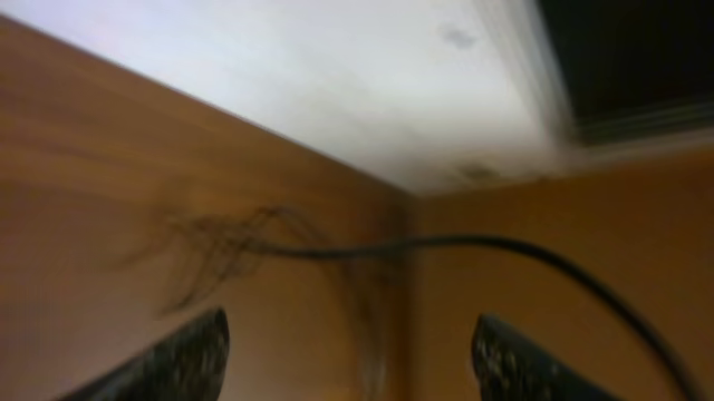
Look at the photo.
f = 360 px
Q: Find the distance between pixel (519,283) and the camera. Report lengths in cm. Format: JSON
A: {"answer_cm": 80.9}
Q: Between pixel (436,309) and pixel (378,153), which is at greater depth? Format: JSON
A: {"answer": "pixel (436,309)"}
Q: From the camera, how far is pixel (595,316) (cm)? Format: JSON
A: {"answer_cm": 71.1}
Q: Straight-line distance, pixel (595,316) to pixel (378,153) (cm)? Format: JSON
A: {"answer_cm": 53.8}
